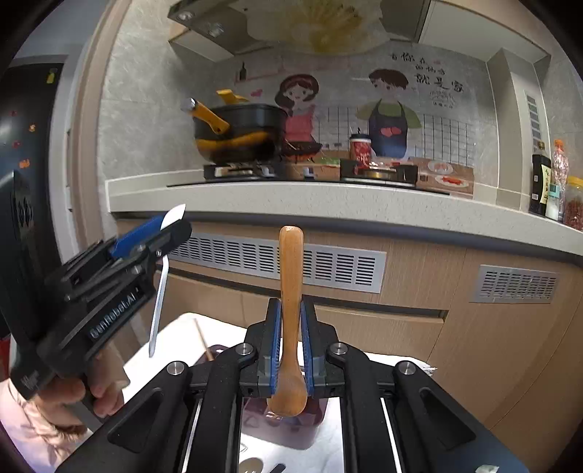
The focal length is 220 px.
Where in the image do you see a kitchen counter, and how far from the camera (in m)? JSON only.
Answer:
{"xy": [292, 200], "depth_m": 0.360}

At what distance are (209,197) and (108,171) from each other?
0.48 metres

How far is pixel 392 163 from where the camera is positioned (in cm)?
79.0

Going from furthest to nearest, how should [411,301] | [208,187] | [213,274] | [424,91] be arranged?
1. [424,91]
2. [213,274]
3. [208,187]
4. [411,301]

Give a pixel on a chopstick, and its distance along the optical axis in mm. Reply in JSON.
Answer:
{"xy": [202, 338], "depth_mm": 460}

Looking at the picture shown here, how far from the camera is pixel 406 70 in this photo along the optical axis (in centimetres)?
62.3

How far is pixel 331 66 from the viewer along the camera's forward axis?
2.374ft

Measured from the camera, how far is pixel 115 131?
509mm

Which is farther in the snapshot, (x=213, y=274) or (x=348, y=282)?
(x=213, y=274)

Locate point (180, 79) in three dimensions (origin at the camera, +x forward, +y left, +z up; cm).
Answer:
(70.3, 48.8, 75.2)

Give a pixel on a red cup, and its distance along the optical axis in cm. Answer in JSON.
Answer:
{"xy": [360, 149], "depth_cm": 74.5}

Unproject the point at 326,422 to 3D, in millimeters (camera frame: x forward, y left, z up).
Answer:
(273, -58, -280)

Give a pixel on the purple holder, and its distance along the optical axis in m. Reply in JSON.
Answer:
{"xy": [284, 426], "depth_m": 0.201}

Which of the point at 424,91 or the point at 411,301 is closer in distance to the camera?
the point at 411,301

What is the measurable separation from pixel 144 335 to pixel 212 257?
1.961ft

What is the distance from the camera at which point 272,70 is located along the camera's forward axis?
803 millimetres

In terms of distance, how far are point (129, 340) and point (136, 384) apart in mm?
485

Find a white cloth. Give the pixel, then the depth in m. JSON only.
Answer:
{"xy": [226, 335], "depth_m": 0.481}

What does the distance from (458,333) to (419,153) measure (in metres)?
0.70

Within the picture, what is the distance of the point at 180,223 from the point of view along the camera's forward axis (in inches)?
6.31

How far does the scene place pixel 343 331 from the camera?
434 mm

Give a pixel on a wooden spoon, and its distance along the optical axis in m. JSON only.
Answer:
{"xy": [290, 291], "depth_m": 0.119}

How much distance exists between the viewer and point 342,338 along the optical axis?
439 mm
